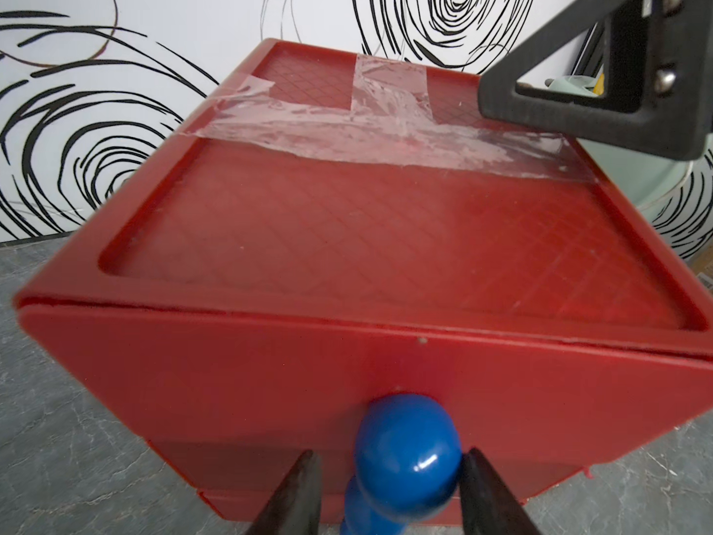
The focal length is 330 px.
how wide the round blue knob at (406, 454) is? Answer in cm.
2.8cm

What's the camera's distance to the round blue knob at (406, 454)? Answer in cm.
8.1cm

